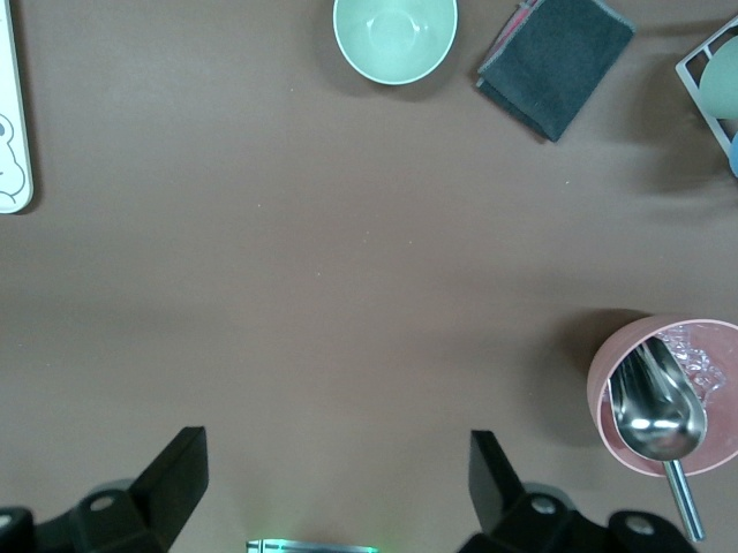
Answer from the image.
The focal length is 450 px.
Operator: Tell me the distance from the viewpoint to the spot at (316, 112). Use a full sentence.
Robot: Seen from the camera, the spot at (316, 112) lies at a depth of 49.8 centimetres.
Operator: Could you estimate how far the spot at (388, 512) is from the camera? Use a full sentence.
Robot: The distance from the camera to the spot at (388, 512) is 63.2 centimetres.
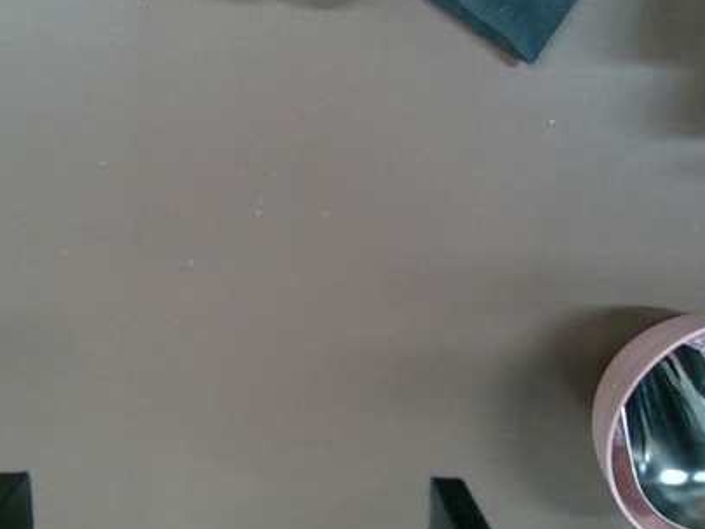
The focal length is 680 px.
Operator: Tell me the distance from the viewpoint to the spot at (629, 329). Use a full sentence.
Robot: Seen from the camera, the spot at (629, 329) lies at a depth of 60.5 centimetres.
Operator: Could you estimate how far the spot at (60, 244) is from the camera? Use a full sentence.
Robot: The distance from the camera to the spot at (60, 244) is 53.2 centimetres.
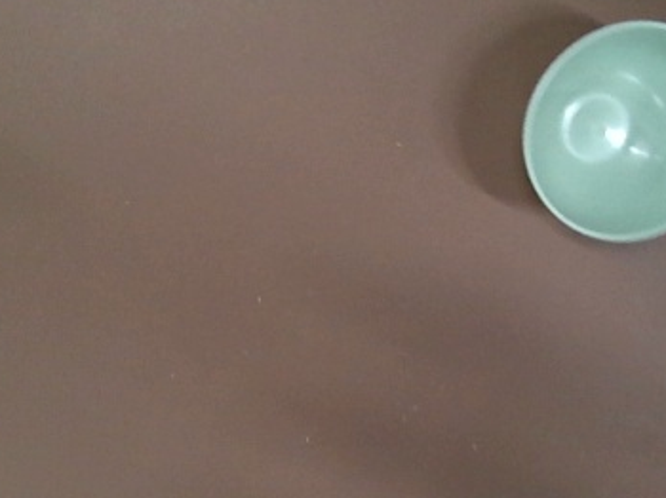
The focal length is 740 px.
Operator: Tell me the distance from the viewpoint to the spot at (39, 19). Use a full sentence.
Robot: Seen from the camera, the spot at (39, 19) lies at a depth of 44.8 centimetres.
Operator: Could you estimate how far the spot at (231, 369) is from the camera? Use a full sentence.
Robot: The distance from the camera to the spot at (231, 369) is 49.6 centimetres.
